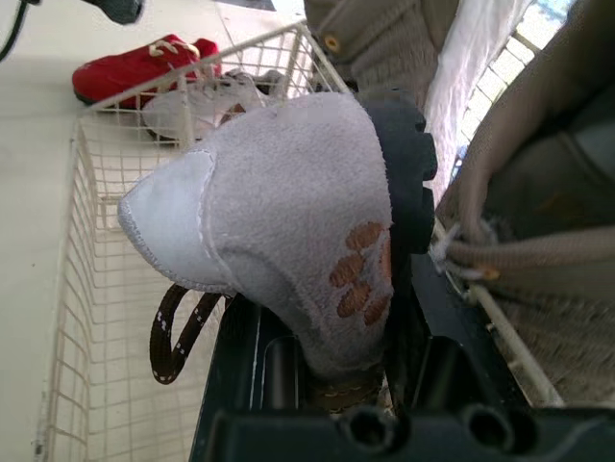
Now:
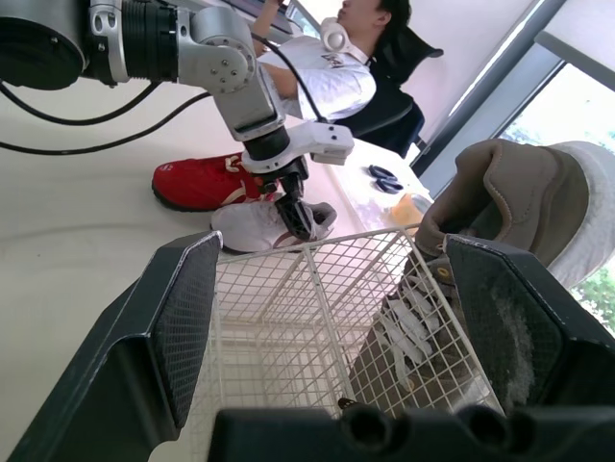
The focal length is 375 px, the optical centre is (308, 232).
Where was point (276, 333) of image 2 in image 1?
hidden
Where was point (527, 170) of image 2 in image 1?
out of view
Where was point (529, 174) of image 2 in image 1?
out of view
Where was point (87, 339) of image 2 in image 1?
on the gripper
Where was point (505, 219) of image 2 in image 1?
out of view
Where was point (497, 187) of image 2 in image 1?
out of view
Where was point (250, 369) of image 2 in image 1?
hidden
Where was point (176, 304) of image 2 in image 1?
on the gripper
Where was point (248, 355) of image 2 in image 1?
hidden
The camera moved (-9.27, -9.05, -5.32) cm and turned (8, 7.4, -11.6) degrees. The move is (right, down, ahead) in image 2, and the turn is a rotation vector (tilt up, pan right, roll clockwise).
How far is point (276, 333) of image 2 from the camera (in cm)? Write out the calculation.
Same point in image 1: hidden, so can't triangulate
Depth ≈ 37.7 cm
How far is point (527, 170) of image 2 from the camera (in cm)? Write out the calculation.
Same point in image 1: out of view, so can't triangulate
Depth ≈ 23.7 cm
